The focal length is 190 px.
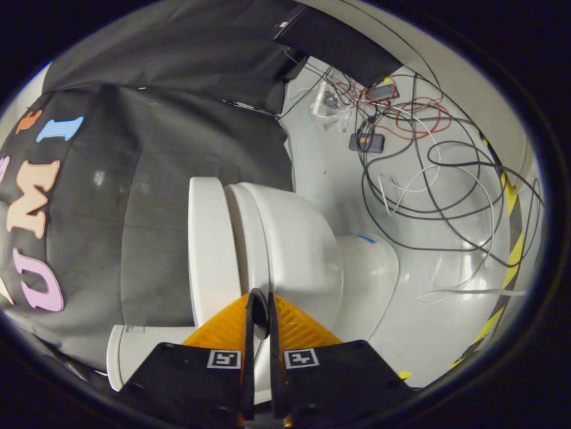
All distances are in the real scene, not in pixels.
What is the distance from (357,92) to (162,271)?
95.8 cm

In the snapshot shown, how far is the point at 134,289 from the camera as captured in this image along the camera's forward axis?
0.487m

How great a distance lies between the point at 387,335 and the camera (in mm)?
321

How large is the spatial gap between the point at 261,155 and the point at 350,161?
17.94 inches

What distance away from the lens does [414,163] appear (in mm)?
355

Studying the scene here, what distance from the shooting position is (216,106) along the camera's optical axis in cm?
75.8

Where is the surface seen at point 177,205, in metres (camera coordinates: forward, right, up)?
(0.656, -0.406, 0.044)

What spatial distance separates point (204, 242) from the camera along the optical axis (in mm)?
139

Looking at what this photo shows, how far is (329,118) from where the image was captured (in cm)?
60.4

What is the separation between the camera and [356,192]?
0.513 metres

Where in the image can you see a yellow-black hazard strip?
[514, 251]

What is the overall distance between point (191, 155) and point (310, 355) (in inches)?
33.51

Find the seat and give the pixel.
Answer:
(242, 239)

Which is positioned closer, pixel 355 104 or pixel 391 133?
pixel 391 133

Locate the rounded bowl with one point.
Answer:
(298, 249)

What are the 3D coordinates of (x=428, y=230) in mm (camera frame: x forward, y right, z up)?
(320, 297, -34)

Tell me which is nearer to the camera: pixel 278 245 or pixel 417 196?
pixel 278 245

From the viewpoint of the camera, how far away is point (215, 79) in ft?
2.164

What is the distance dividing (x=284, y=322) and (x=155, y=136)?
89.7 centimetres

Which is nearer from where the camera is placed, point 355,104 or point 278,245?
point 278,245
